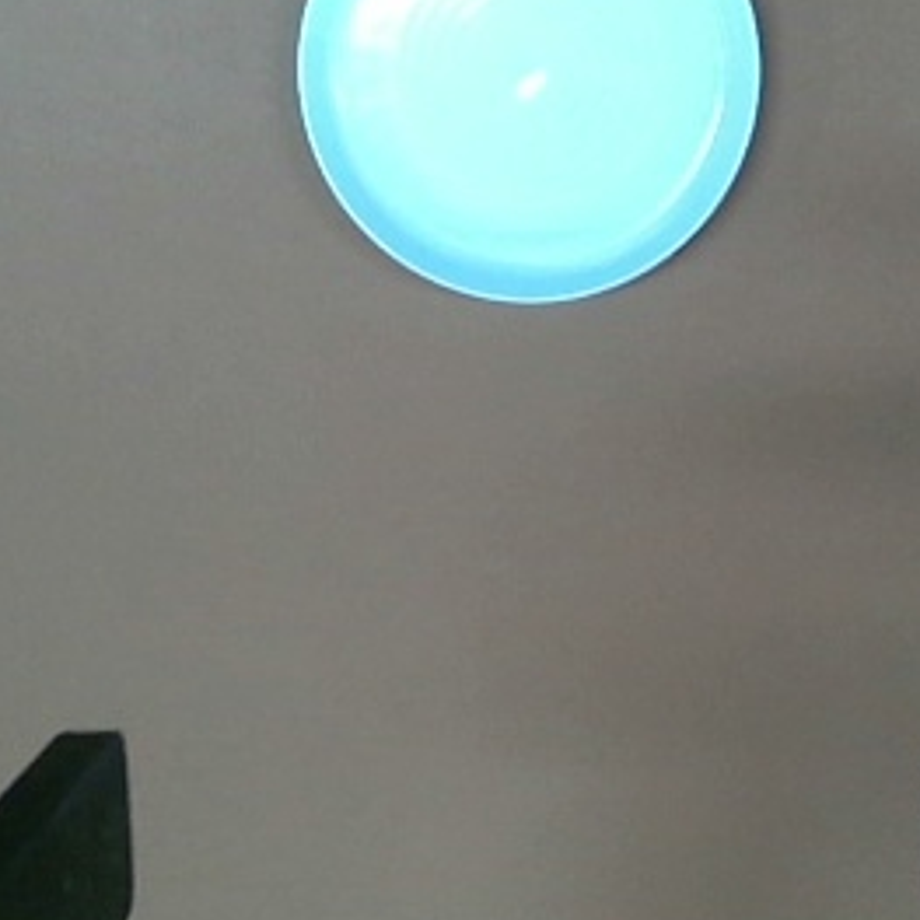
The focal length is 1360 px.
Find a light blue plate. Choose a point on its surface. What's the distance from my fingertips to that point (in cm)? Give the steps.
Where the fingertips would meet: pixel (527, 814), depth ≈ 16.4 cm
Light blue plate: pixel (526, 40), depth ≈ 55.1 cm
Ahead = object depth − fingertip depth = 55.1 − 16.4 = 38.7 cm
Right of the fingertips ≈ -2.5 cm
Down from the fingertips ≈ -16.8 cm
Distance = √(ahead² + right² + down²) = √(38.7² + (-2.5)² + (-16.8)²) = 42.3 cm
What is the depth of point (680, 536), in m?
0.593
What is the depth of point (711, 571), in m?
0.595
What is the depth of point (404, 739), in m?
0.609
